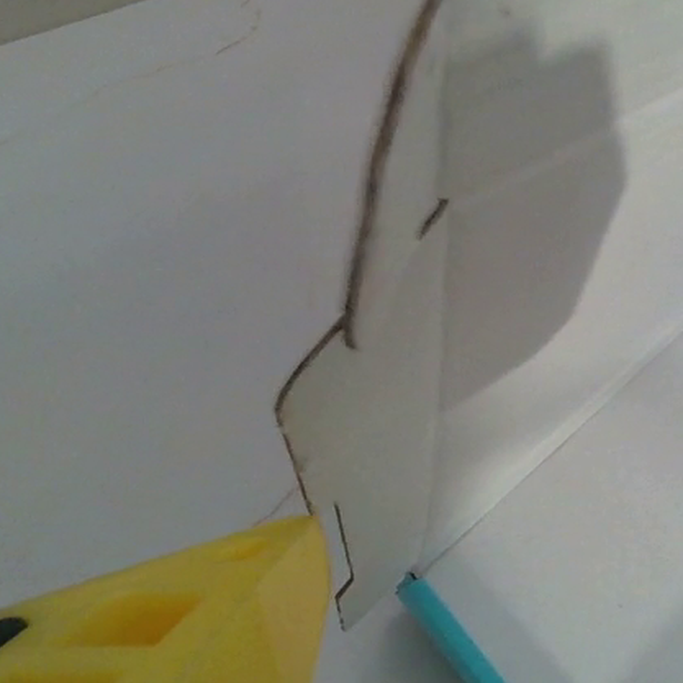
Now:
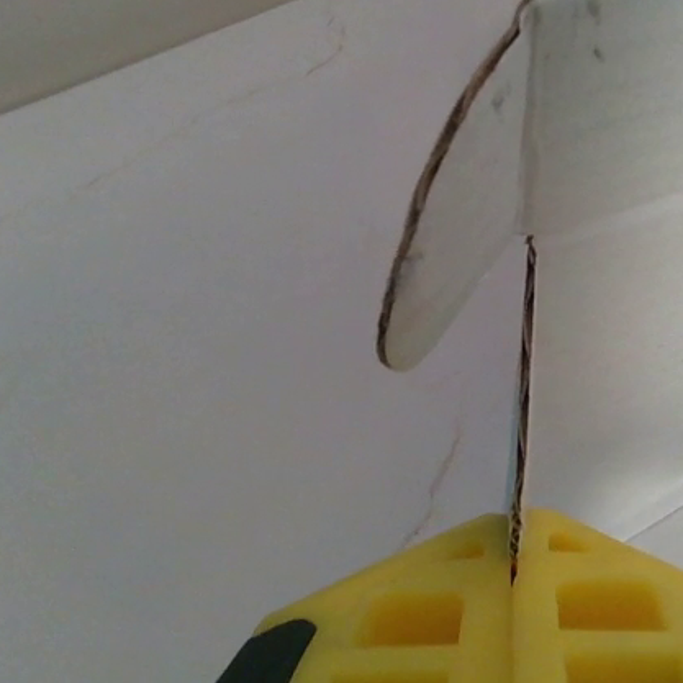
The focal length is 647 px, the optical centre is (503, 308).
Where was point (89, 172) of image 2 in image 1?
out of view
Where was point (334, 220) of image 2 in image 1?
[237, 193]
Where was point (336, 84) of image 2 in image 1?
[248, 63]
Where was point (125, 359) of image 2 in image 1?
[9, 323]
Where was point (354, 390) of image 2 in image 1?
[245, 355]
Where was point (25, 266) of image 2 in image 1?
out of view
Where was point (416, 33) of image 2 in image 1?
[334, 17]
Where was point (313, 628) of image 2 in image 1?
on the gripper
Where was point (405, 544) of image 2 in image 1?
[286, 499]
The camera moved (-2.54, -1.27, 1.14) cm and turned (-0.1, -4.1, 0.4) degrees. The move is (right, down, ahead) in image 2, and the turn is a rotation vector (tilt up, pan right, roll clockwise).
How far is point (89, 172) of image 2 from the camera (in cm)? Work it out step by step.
In image 1: out of view, so can't triangulate
Depth ~ 29.6 cm
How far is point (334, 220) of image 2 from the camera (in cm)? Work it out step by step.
In image 1: (237, 193)
Lens distortion: small
With the camera's turn undone = (237, 193) rotated by (0.1, 4.1, -0.4) degrees = (289, 197)
Disparity in x = 289 - 334 = -45 px
Pixels from centre = 289 - 503 = -214 px
Depth = (focal length * move right - pixels from centre * move ahead) / disparity = (647 * (-2.54) - (-214) * 1.14) / (-45) = (-1643.38 - (-243.96)) / (-45) = -1399.42 / (-45) = 31.1 cm
